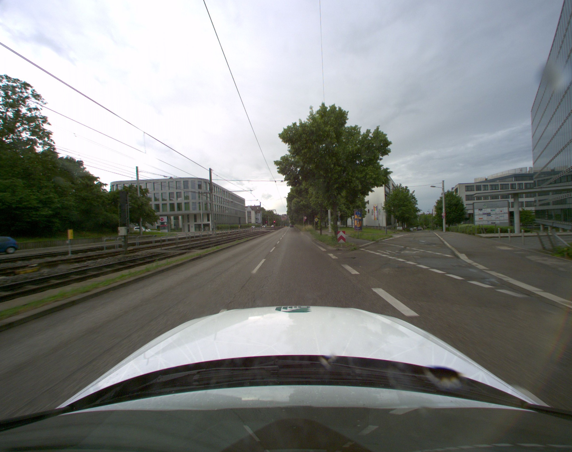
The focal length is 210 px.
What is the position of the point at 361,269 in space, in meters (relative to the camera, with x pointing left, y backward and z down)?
(-2.42, -7.20, 1.48)

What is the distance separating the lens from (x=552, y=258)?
7918 millimetres

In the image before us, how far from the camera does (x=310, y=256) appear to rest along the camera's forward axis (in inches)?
403

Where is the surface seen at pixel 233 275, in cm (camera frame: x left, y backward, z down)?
(176, -661, 155)

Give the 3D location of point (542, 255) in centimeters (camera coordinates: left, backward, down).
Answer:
(-999, -845, 121)

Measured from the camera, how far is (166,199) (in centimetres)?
6992

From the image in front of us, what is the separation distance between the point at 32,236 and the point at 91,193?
307 inches

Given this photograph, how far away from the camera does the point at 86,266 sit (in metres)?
9.71

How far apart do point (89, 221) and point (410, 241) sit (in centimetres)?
3854

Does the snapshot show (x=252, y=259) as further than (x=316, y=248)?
No

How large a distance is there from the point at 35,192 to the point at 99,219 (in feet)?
20.8

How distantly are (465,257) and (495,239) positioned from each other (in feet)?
33.0

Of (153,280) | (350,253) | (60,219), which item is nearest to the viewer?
(153,280)

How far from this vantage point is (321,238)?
62.7ft

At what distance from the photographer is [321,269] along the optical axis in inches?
285

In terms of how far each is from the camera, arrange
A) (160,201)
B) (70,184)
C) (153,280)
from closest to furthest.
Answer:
1. (153,280)
2. (70,184)
3. (160,201)

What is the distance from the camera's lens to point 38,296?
16.2 ft

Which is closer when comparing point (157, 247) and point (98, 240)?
point (157, 247)

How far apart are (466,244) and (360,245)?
22.0 ft

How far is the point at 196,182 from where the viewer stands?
232 feet

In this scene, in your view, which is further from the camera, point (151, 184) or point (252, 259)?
point (151, 184)

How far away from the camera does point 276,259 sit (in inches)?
370

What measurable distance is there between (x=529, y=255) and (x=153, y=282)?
13945 millimetres
